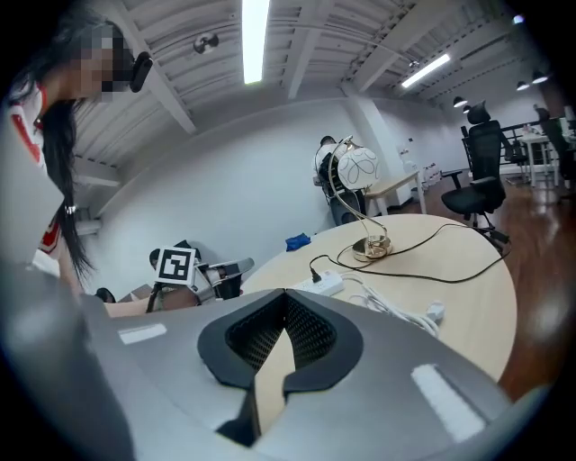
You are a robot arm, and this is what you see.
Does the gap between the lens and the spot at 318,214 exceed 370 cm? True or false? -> False
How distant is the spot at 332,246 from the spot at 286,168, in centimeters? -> Straight line: 159.9 cm.
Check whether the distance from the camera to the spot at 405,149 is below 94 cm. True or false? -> False
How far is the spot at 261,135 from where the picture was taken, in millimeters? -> 1786 mm.
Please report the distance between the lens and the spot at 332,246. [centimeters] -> Estimated at 65.7 cm.
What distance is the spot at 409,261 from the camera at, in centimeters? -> That's 31.3 cm.
